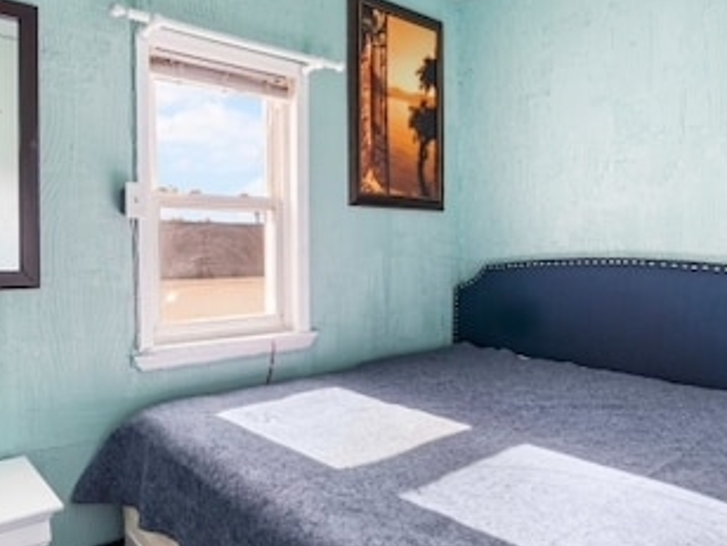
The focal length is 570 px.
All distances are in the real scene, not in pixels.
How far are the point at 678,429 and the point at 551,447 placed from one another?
478mm

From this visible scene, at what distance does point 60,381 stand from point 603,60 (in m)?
2.72

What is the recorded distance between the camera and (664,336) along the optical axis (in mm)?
2663

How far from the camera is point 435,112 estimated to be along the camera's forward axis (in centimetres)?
321

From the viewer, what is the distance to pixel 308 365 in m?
2.54

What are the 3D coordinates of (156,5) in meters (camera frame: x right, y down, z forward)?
(-0.77, -0.98, 1.96)

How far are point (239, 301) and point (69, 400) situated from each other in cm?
88

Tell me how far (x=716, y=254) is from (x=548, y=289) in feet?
2.12

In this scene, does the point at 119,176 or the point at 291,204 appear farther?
the point at 291,204

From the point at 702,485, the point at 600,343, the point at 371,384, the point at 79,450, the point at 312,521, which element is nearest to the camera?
the point at 312,521

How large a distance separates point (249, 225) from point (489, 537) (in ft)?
5.38

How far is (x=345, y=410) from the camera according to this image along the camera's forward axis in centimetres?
193

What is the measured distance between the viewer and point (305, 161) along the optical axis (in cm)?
249

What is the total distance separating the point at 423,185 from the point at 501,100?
609 millimetres

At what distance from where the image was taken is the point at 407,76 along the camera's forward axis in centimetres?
302

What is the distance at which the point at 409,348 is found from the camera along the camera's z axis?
121 inches

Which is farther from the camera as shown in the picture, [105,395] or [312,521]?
[105,395]

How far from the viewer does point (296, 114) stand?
2.45 meters

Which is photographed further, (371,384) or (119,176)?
(371,384)

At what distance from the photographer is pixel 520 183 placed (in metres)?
3.16

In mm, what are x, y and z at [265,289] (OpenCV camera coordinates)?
(-469, 74, 2509)

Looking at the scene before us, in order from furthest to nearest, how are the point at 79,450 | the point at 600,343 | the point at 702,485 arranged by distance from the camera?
the point at 600,343
the point at 79,450
the point at 702,485

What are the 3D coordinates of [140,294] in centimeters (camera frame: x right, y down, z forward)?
(-82, 8, 192)
